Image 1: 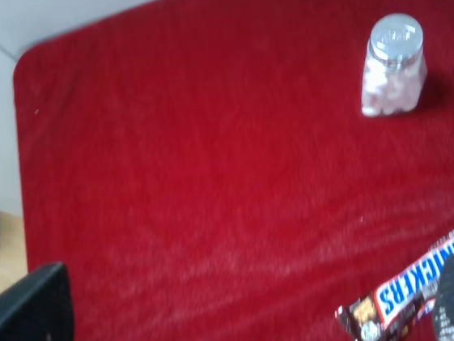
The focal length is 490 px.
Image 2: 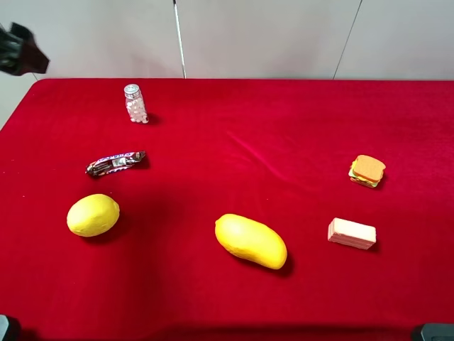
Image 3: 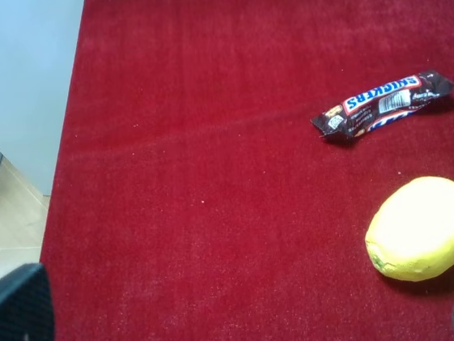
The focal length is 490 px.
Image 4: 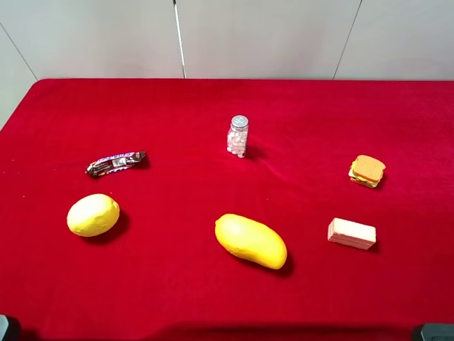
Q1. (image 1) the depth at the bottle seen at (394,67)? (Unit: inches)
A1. 12.1 inches.

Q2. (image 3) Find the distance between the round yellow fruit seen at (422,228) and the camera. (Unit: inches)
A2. 12.4 inches.

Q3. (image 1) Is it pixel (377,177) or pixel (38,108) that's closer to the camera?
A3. Pixel (377,177).

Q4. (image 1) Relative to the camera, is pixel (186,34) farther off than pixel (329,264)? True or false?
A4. True.

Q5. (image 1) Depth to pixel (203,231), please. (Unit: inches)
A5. 14.8 inches.

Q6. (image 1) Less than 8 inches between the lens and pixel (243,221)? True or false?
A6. False.

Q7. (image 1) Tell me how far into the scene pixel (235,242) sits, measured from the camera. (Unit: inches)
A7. 14.4 inches.

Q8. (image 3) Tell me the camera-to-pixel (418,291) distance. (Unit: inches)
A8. 13.6 inches.

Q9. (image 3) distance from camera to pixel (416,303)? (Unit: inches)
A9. 13.5 inches.

